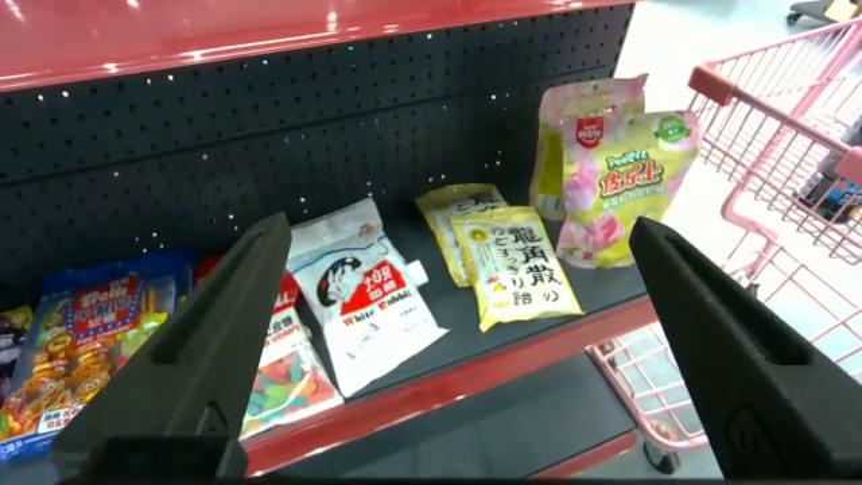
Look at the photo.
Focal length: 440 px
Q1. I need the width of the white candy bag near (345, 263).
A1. 4.8 inches

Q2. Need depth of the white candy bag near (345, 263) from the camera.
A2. 21.3 inches

